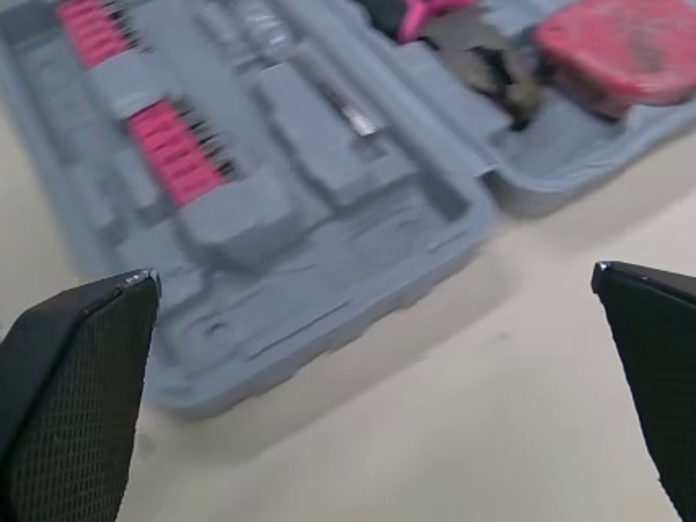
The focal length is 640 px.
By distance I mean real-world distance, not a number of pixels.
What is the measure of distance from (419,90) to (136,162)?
4.09 inches

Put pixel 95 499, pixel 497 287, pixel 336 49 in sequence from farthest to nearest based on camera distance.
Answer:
pixel 336 49 → pixel 497 287 → pixel 95 499

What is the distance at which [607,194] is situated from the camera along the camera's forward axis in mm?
227

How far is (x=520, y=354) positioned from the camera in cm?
19.9

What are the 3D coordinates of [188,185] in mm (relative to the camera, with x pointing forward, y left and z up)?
(208, 53, 25)

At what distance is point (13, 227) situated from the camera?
0.223 meters

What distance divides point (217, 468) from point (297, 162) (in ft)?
0.332

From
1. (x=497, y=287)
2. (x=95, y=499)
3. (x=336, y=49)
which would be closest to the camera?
(x=95, y=499)

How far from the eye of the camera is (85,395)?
0.237ft

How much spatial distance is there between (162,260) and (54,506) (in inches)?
5.64

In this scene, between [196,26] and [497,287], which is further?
[196,26]

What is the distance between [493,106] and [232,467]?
14.8 cm

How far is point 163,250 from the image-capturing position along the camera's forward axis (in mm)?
204

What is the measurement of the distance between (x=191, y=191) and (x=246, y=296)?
0.132ft

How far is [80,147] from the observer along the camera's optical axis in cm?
22.7

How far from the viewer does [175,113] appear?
227 mm

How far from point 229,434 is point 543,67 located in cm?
17.2

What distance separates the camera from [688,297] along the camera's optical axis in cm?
8.0

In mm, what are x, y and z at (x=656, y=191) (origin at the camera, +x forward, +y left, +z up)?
(228, -108, 24)

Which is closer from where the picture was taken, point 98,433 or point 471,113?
point 98,433

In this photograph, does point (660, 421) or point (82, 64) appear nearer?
point (660, 421)

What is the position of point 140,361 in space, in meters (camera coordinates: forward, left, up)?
(0.094, 0.031, -0.015)

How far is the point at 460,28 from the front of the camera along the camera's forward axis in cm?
24.4
